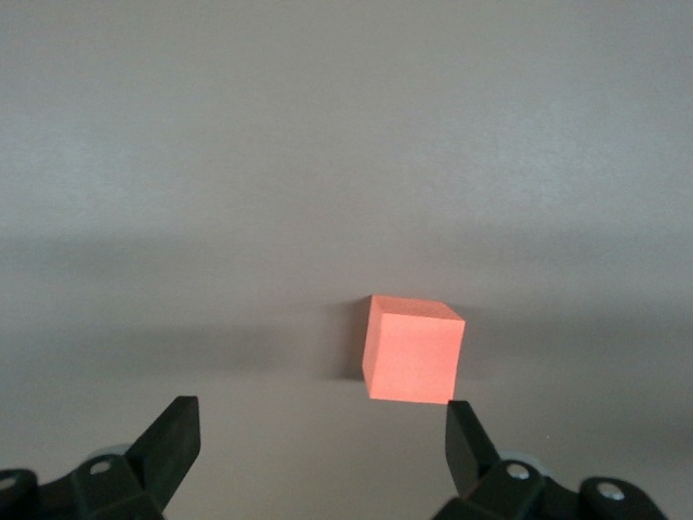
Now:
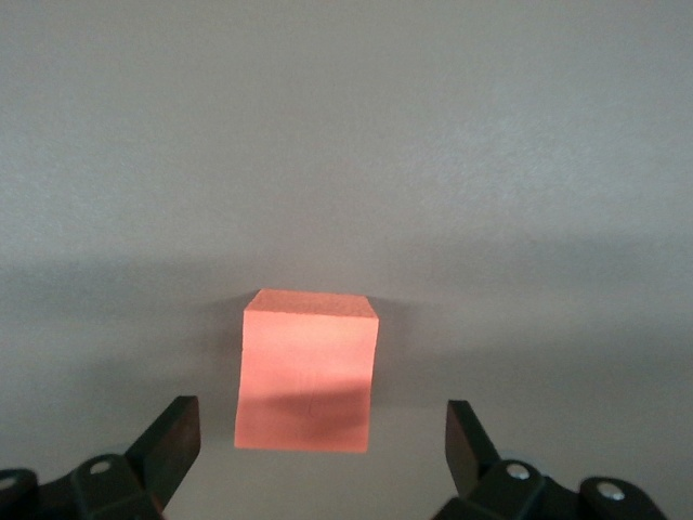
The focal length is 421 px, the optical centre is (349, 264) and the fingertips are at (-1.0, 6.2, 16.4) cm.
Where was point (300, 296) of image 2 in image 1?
[402, 301]
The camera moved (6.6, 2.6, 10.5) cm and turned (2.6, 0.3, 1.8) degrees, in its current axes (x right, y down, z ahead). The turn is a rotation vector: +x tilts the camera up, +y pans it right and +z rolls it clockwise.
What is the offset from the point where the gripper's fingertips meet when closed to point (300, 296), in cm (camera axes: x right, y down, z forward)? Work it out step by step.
In image 1: (402, 301)
Lens distortion: small
Corrected for the turn = (402, 301) rotated by (-2.6, -0.3, -1.8) degrees = (401, 319)
Shift in x = 401 - 300 = 101 px
Pixels from centre = 401 - 349 = 52 px
Depth = (focal length * move right - pixels from centre * move ahead) / shift = (421 * 6.6 - 52 * 10.5) / 101 = (2778.6 - 546) / 101 = 2232.6 / 101 = 22.1 cm
Right of the camera = (x - centre x) * depth / focal length = (300 - 349) * 22.1 / 421 = -2.6 cm
Down from the camera = (y - centre y) * depth / focal length = (296 - 264) * 22.1 / 421 = 1.7 cm
Offset = (right, down, depth) - fingertips = (-2.6, 1.7, 22.1) - (-1.0, 6.2, 16.4) = (-1.6, -4.5, 5.7) cm
Would closing now pinch that exact spot? no
